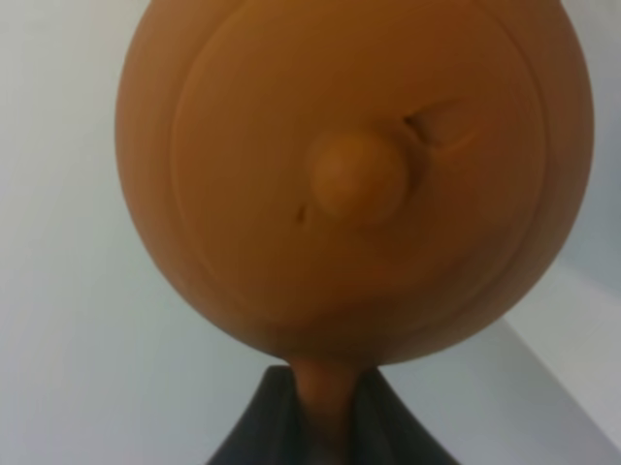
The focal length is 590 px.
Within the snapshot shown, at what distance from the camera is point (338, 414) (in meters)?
0.102

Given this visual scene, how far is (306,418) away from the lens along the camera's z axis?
0.104 metres

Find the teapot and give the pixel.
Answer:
[354,185]

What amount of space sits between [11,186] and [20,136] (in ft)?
0.071

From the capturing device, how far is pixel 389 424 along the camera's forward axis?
9.3cm

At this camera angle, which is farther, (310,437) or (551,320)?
(551,320)

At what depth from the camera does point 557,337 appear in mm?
252

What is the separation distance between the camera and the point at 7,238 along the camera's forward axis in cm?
25.0

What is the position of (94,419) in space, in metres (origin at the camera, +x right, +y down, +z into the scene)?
(-0.103, 0.086, 0.276)

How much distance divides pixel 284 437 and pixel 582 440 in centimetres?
21.9

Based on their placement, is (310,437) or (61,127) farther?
(61,127)

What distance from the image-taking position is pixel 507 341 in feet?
0.846

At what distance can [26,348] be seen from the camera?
268 mm

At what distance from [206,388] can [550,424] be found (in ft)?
0.505

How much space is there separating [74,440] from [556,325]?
224 millimetres

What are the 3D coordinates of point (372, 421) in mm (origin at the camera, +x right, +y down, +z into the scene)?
(9, 30, 96)

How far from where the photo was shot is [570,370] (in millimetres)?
256
